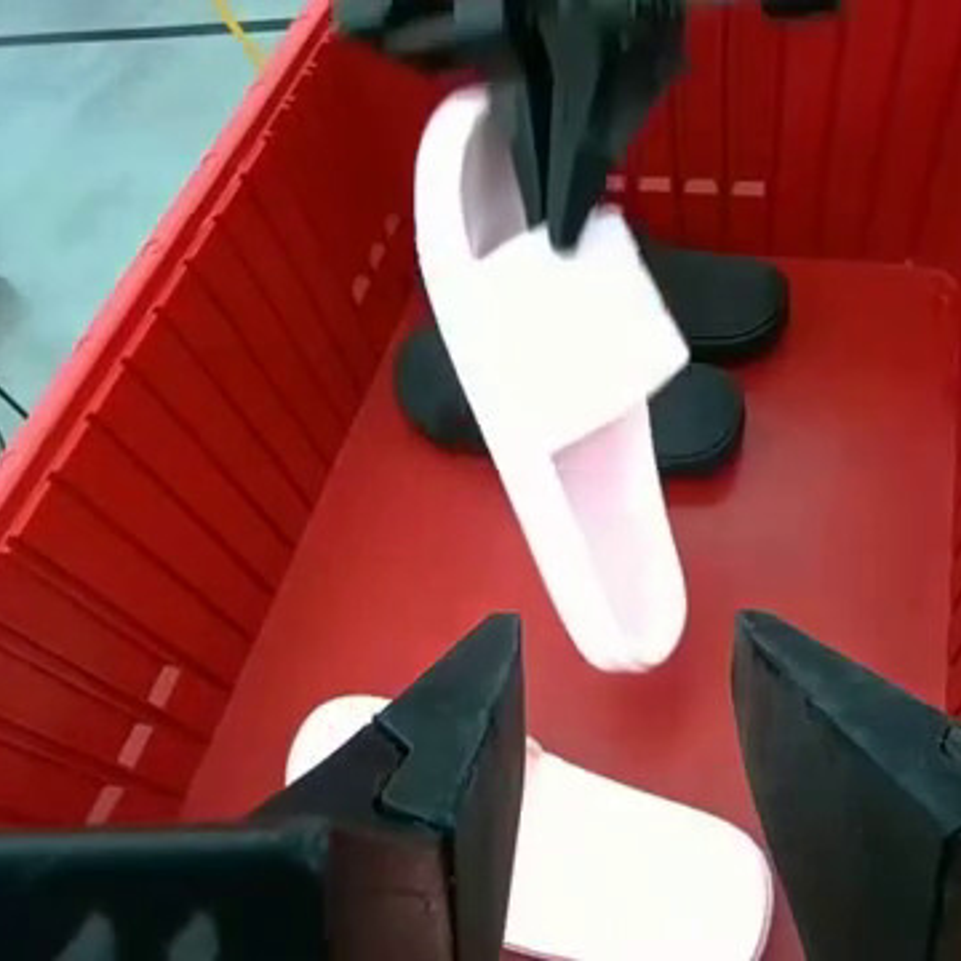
horizontal and vertical TCP correction for the white slide at x=639, y=876 ... 3 cm right, 25 cm down
the white slide at x=639, y=876 along-axis distance ahead of gripper ... 22 cm
